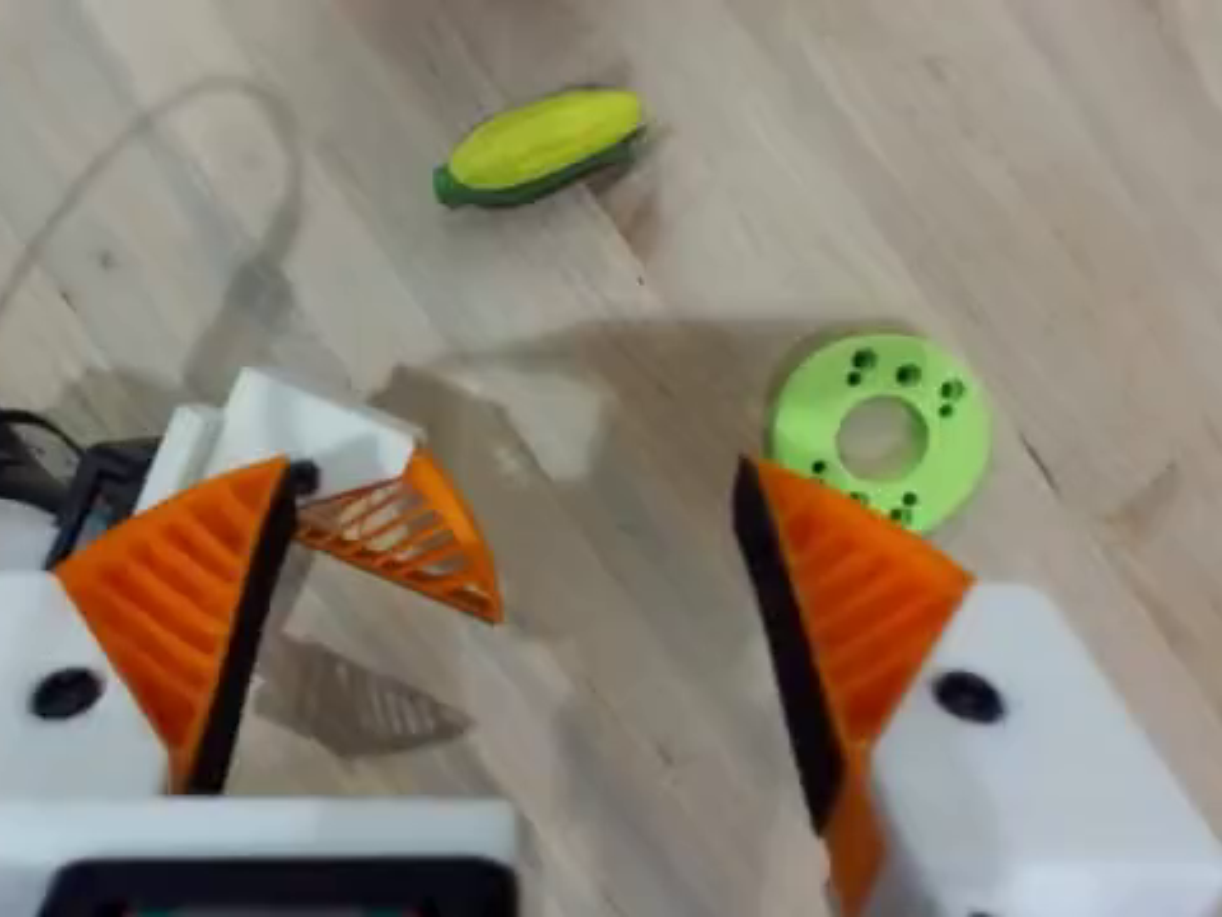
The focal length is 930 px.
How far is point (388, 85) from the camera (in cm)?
42.4
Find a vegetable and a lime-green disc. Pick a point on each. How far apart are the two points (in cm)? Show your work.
Vegetable: at (546, 143), depth ≈ 39.0 cm
Lime-green disc: at (877, 431), depth ≈ 41.3 cm
Offset across the image ≈ 19.0 cm
Depth offset = 41.3 - 39.0 = 2.3 cm
Straight-line distance = √(offset across the image² + depth offset²) = √(19.0² + 2.3²) = 19.1 cm
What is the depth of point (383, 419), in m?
0.27
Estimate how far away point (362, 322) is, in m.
0.43
